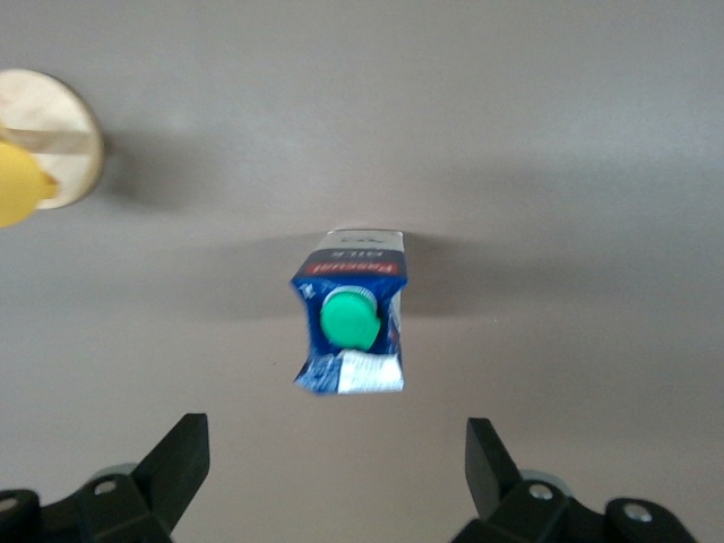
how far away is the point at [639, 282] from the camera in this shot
It's roughly 445 millimeters from the lens.

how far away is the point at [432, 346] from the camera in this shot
It's roughly 472 millimeters from the lens.

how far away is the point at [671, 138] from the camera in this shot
It's roughly 411 millimeters from the lens.

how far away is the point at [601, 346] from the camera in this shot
It's roughly 463 millimeters from the lens.

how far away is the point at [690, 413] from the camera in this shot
It's roughly 478 millimeters from the lens.

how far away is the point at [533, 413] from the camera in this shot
It's roughly 486 millimeters from the lens.

